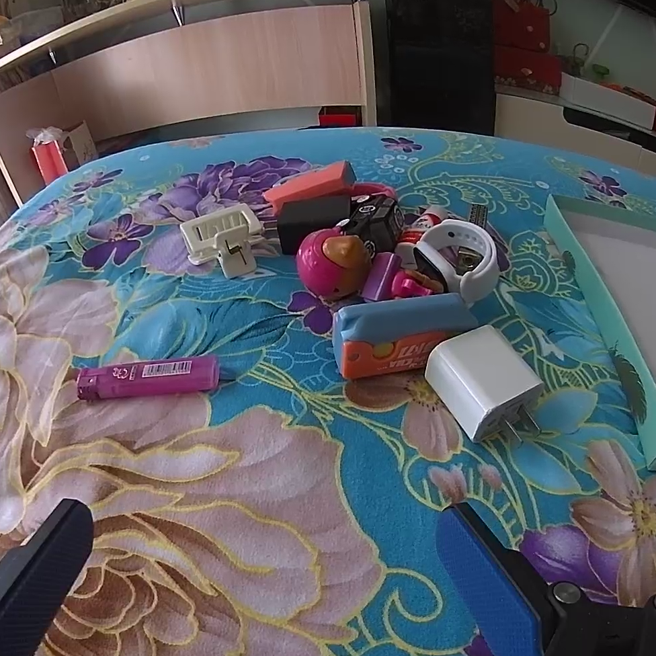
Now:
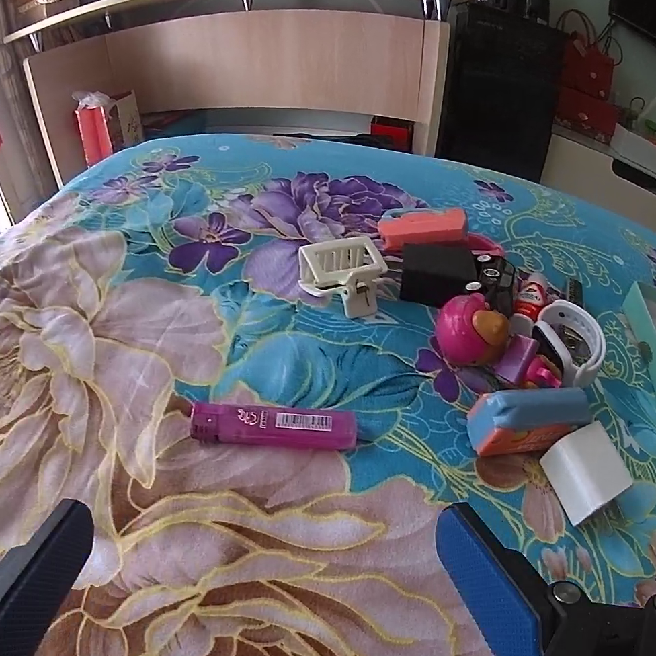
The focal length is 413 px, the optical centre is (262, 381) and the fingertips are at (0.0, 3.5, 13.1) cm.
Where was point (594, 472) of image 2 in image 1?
[481, 376]
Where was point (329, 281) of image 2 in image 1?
[203, 248]
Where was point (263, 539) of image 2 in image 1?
[130, 476]
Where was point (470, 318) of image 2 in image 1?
[321, 247]
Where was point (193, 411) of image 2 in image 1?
[79, 376]
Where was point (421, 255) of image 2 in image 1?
[298, 209]
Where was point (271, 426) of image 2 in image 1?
[139, 377]
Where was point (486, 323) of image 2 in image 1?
[335, 247]
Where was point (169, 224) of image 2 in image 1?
[83, 232]
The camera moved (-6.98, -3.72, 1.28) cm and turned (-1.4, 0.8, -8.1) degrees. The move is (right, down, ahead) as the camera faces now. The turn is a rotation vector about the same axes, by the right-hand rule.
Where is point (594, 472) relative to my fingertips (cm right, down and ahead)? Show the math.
In image 1: (481, 376)
Lens distortion: too large to triangulate
Depth by eye ≈ 14.8 cm
Right of the camera ≈ 16.0 cm
Down from the camera ≈ 4.4 cm
From the fingertips = (right, down, depth) − fingertips = (16.0, 4.4, 14.8) − (0.0, 3.5, 13.1) = (16.0, 0.9, 1.7) cm
Would closing now pinch that exact spot? no
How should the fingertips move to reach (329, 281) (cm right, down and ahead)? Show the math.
In image 1: (203, 248)
Lens distortion: small
With the camera's turn undone = (203, 248) rotated by (1.4, -0.8, 8.1) degrees = (217, 229)
Disparity in x = 217 − 329 = -112 px
Pixels from centre = 217 − 262 = -45 px
Depth = (focal length × move right − pixels from centre × move ahead) / disparity = (413 × (-6.98) − (-45) × 1.28) / (-112) = (-2882.74 − (-57.6)) / (-112) = -2825.14 / (-112) = 25.2 cm
Right of the camera ≈ 4.2 cm
Down from the camera ≈ -6.3 cm
From the fingertips = (right, down, depth) − fingertips = (4.2, -6.3, 25.2) − (0.0, 3.5, 13.1) = (4.2, -9.8, 12.1) cm
Would closing now pinch that exact spot? no
